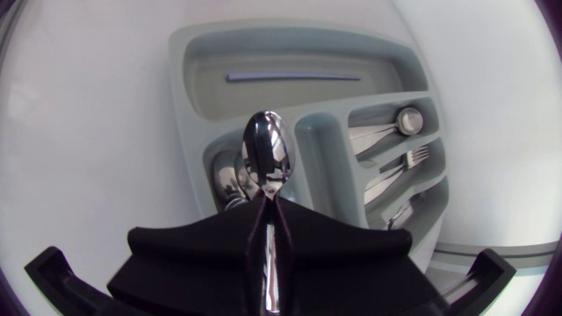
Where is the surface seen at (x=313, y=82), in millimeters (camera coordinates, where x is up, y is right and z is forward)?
(72, 44, 207)

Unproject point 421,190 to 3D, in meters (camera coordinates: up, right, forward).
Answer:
(-0.062, 0.214, 0.227)

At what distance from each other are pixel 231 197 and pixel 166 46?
5.79 inches

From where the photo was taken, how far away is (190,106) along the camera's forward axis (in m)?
0.12

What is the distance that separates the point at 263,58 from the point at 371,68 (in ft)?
0.58

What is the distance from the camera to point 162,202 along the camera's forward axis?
0.442 feet

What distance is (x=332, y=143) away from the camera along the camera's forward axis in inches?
6.42

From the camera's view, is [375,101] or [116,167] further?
[375,101]

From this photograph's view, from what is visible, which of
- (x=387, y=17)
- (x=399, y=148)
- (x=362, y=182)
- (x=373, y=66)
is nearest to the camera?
(x=362, y=182)

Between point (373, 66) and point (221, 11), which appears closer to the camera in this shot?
point (221, 11)

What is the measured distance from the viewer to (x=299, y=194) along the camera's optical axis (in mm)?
139

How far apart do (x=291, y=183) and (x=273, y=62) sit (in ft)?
0.40

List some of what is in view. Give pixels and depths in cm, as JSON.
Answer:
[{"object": "drawer tray", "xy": [185, 105], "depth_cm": 12.2}, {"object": "fork", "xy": [421, 156], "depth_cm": 25.9}]

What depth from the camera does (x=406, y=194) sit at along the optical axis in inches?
8.77

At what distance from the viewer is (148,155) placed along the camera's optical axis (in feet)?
0.44

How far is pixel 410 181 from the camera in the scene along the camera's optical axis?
24.1 centimetres

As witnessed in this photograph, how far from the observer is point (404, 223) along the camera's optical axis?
0.24m

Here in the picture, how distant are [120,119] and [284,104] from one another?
0.487ft
